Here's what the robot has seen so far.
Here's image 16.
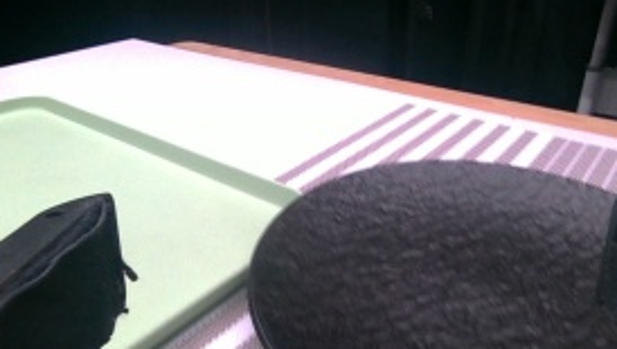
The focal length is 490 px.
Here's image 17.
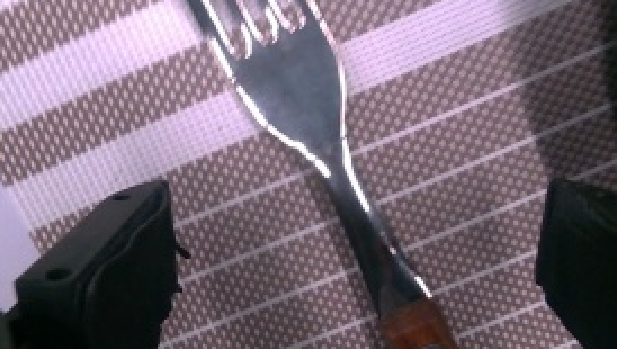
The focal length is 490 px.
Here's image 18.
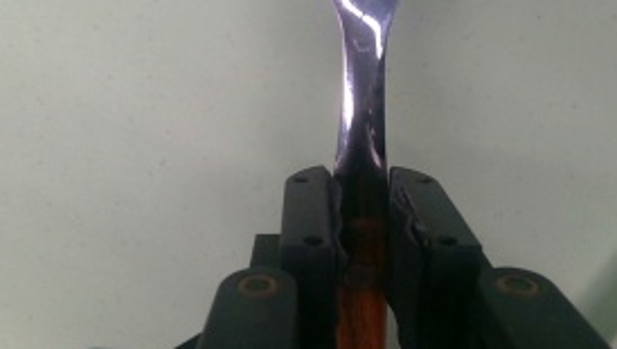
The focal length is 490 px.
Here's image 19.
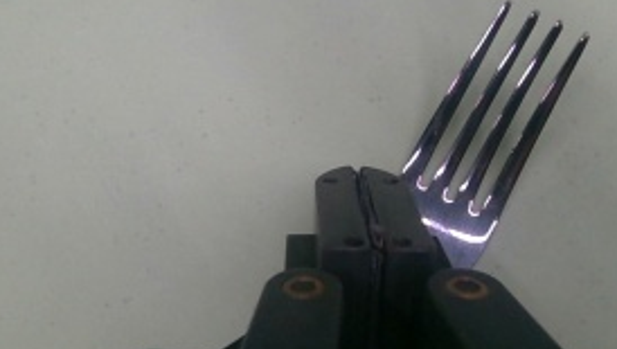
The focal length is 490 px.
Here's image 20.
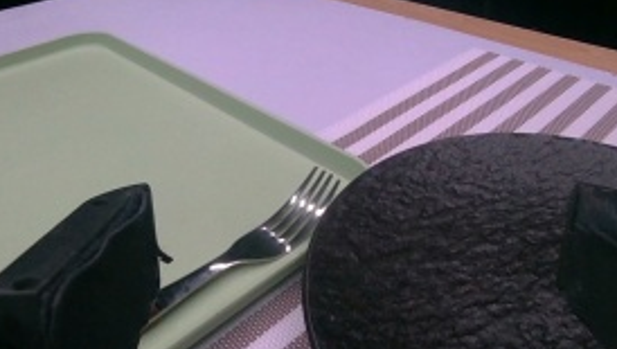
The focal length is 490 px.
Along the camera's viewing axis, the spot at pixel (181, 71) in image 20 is 38.7 centimetres out.
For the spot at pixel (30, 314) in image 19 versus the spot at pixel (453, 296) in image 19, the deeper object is the spot at pixel (30, 314) in image 19.
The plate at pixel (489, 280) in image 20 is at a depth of 20.5 centimetres.
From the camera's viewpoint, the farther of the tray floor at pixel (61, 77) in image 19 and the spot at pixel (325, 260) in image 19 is the tray floor at pixel (61, 77) in image 19.
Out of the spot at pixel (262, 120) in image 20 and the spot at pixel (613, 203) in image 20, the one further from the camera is the spot at pixel (262, 120) in image 20.
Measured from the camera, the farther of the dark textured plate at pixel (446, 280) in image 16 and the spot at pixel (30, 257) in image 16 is the dark textured plate at pixel (446, 280) in image 16.
